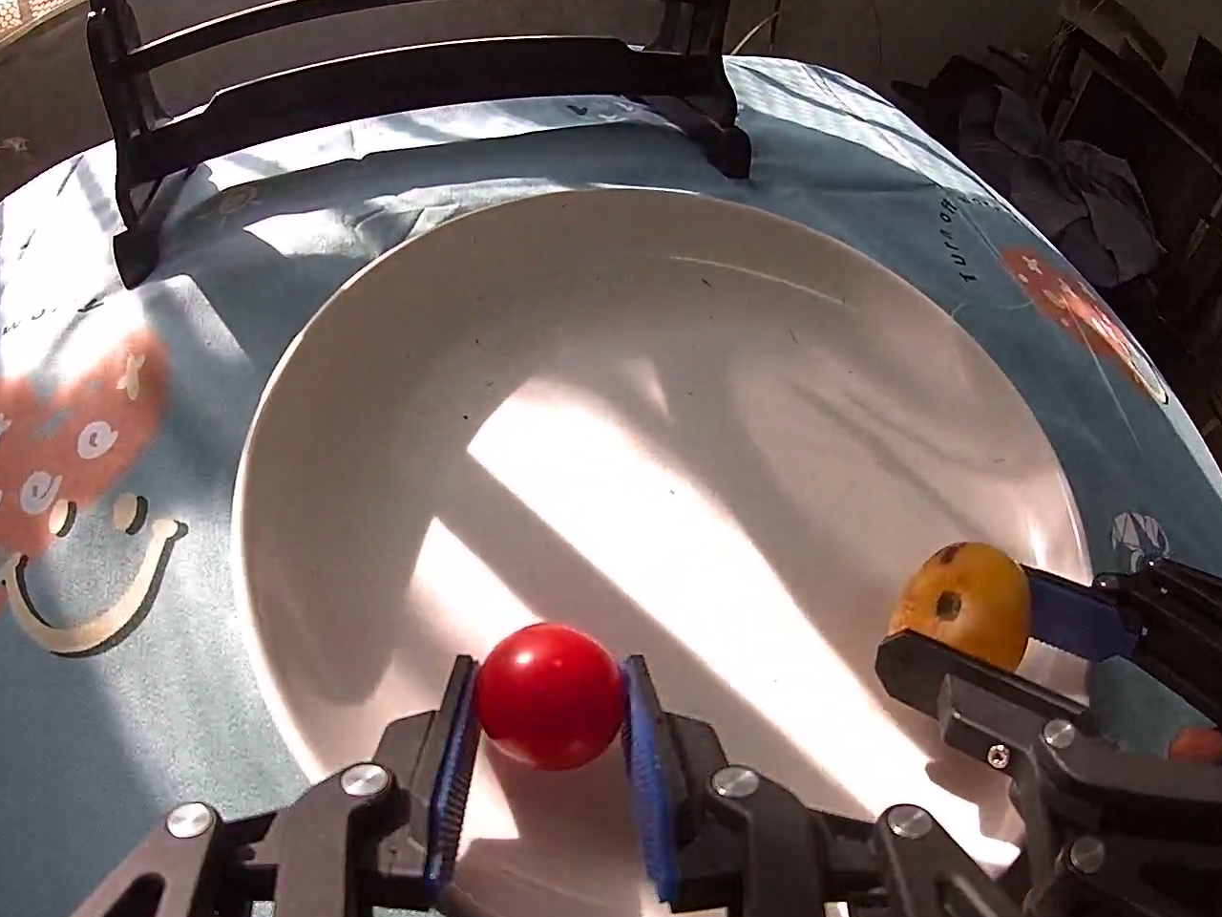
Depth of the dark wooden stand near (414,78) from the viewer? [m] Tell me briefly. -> I'd say 0.255 m.
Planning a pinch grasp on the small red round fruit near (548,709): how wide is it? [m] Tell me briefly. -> roughly 0.030 m
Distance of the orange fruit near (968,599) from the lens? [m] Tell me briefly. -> It's 0.104 m away.
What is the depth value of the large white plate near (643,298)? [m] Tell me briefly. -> 0.205 m or so.
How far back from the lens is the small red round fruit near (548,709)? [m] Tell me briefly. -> Looks like 0.104 m.
